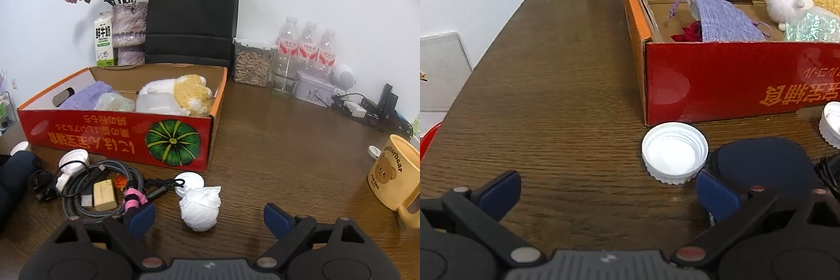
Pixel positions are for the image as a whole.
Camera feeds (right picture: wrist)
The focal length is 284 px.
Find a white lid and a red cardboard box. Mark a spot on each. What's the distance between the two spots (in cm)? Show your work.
White lid: at (675, 152), depth ≈ 16.6 cm
Red cardboard box: at (764, 84), depth ≈ 17.4 cm
Difference in the image plane ≈ 7.9 cm
Depth difference = 17.4 - 16.6 = 0.8 cm
Distance = sqrt(difference in the image plane^2 + depth difference^2) = sqrt(7.9^2 + 0.8^2) = 7.9 cm
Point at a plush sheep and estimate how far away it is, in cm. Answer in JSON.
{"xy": [798, 1], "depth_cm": 26.7}
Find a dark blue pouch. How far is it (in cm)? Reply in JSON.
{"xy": [760, 164], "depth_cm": 14.1}
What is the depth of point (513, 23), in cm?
36.7
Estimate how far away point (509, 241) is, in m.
0.064
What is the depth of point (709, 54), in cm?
15.6
